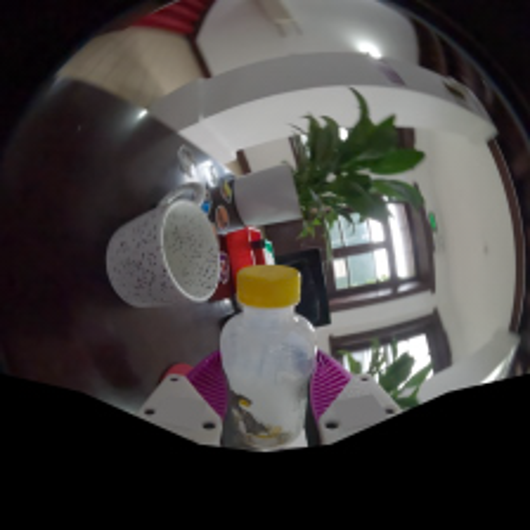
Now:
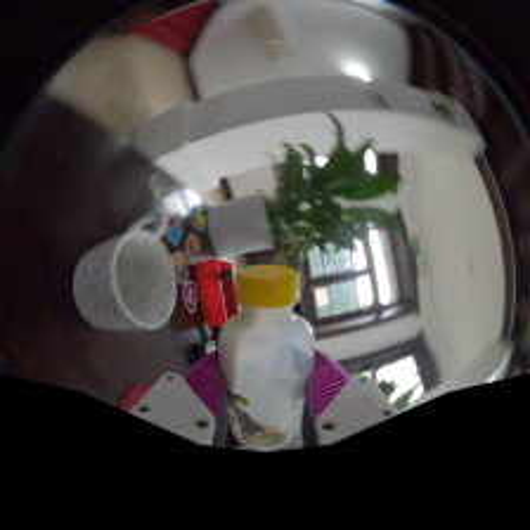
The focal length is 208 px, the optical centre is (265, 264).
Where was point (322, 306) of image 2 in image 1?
[341, 277]
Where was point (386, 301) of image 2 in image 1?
[403, 275]
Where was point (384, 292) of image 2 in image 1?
[401, 266]
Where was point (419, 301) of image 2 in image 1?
[435, 278]
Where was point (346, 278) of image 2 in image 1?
[364, 249]
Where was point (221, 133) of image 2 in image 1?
[238, 106]
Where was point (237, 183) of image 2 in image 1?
[254, 155]
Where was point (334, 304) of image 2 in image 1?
[352, 275]
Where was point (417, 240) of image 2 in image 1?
[434, 216]
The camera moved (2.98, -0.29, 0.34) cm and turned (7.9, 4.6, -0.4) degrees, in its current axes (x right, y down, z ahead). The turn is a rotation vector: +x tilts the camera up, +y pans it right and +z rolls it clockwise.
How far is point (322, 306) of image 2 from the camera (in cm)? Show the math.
Same point in image 1: (341, 277)
Lens distortion: small
Corrected for the turn = (341, 277) rotated by (-7.9, -4.6, 0.4) degrees = (324, 306)
Parallax in x = 324 - 322 = 2 px, too small to triangulate
Depth by eye ~ 364.9 cm
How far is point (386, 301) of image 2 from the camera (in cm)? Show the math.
Same point in image 1: (403, 275)
Lens distortion: too large to triangulate
Depth by eye ~ 344.7 cm
